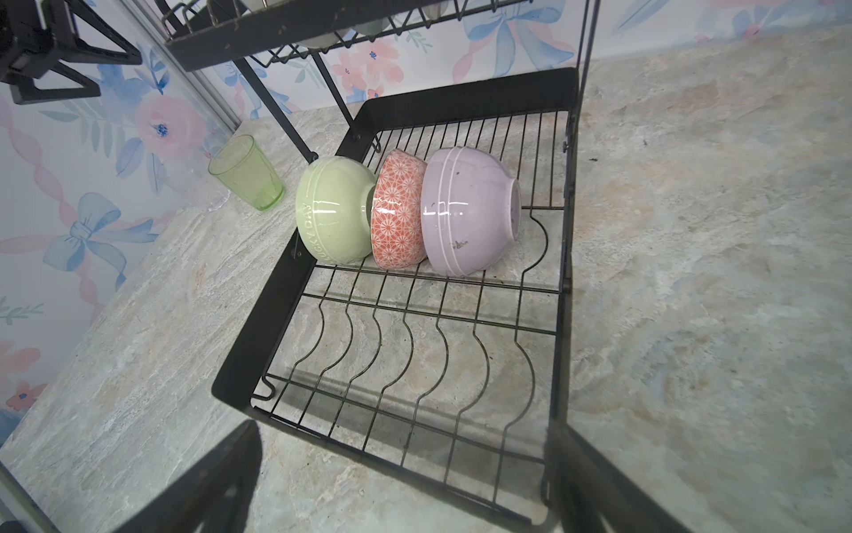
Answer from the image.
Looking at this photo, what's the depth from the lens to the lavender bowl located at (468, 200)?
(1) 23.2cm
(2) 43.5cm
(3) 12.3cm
1

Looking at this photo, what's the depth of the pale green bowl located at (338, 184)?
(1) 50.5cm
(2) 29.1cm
2

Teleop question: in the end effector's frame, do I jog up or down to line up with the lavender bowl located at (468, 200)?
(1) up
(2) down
1

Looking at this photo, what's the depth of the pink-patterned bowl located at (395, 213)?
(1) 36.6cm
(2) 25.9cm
2

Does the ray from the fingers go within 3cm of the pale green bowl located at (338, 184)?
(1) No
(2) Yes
1

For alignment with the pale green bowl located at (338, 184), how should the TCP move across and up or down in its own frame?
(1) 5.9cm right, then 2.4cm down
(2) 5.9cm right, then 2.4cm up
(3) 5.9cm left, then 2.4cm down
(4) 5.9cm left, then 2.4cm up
4

